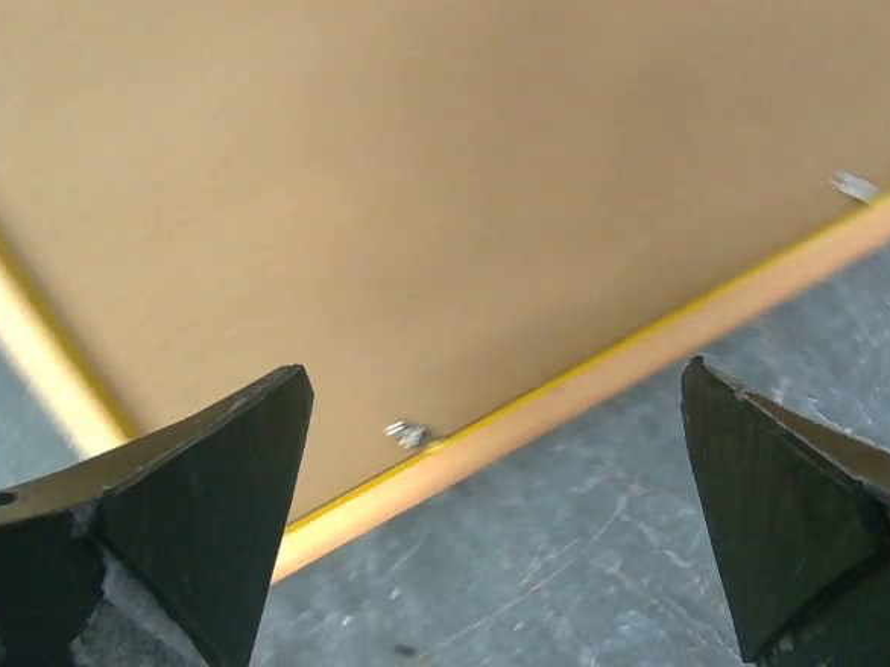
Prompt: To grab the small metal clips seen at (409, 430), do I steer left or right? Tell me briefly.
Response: Pretty sure it's left.

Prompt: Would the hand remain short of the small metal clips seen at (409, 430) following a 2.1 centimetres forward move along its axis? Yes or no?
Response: yes

